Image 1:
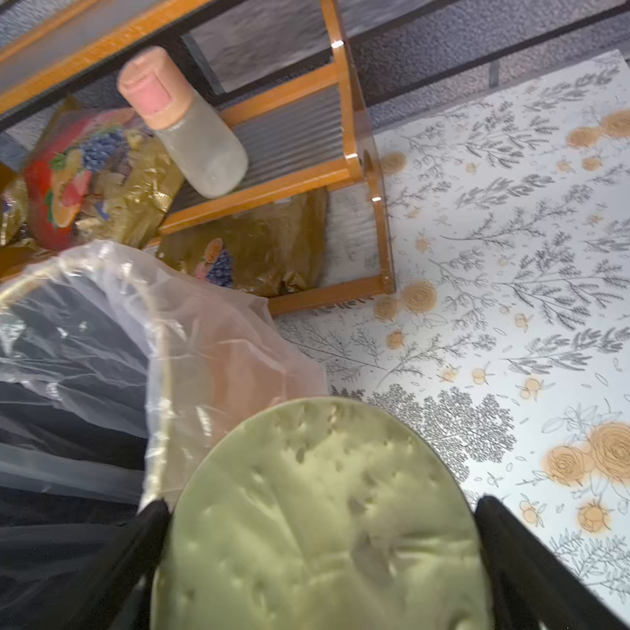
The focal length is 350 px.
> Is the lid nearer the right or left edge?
Left.
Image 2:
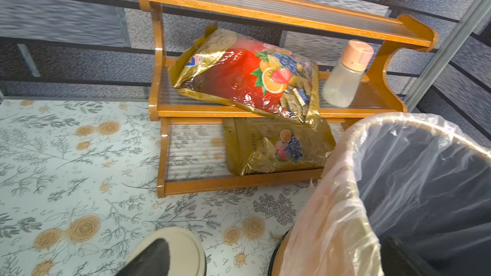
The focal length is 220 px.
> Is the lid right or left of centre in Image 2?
Right.
